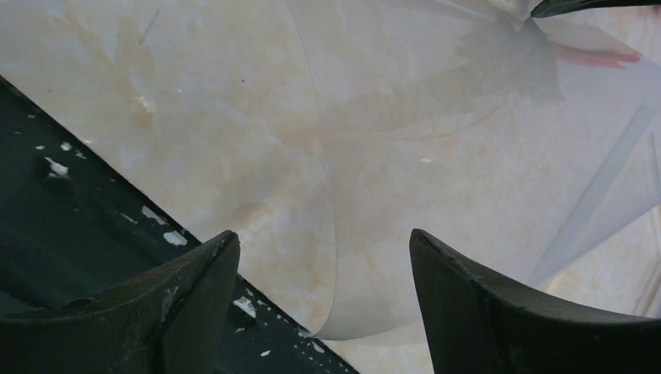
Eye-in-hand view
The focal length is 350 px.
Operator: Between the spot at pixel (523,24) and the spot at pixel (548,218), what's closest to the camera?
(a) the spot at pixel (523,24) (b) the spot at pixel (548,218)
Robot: a
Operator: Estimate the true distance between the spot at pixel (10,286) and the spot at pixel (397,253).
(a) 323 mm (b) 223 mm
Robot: b
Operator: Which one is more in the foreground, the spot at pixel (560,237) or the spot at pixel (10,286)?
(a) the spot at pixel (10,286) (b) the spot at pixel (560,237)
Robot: a
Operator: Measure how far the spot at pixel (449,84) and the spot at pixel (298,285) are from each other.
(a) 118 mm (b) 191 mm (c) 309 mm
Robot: b
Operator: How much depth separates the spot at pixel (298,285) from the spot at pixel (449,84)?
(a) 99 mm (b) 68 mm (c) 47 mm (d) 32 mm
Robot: c
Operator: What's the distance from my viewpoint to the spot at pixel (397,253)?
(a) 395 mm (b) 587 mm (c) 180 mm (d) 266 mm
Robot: d
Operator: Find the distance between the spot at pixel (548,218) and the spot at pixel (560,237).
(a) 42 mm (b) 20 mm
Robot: a
